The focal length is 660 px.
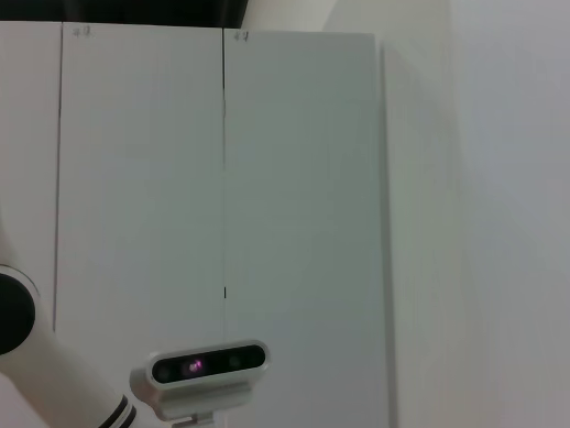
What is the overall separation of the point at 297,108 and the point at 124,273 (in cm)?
51.1

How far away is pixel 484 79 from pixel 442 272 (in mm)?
329

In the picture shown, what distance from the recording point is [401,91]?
52.31 inches

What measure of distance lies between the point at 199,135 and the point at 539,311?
2.756 ft

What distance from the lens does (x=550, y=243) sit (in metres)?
0.834

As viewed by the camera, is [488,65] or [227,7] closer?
[488,65]

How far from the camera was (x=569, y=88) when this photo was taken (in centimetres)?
80.5

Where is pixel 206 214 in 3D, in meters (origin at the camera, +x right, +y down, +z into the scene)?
(-0.167, 0.000, 1.417)

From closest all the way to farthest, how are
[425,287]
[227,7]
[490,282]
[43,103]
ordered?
[490,282] < [425,287] < [43,103] < [227,7]

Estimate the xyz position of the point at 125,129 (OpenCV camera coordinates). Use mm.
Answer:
(-343, -183, 1456)

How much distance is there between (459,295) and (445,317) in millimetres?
71

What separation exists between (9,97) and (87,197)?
0.283 metres

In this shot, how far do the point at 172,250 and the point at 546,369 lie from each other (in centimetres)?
80.8

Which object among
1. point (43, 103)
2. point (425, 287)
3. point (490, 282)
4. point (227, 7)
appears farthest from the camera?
point (227, 7)

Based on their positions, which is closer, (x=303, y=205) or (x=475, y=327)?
(x=475, y=327)

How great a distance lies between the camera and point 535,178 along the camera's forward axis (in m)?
0.868

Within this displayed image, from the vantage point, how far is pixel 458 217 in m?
1.077

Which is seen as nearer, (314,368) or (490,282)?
(490,282)

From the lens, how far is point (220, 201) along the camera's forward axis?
4.663 feet

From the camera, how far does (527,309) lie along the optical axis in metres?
0.881

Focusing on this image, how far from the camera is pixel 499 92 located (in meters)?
0.960

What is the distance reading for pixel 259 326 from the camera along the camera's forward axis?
1.367 metres

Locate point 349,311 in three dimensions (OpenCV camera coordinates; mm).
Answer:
(133, 203, 1372)
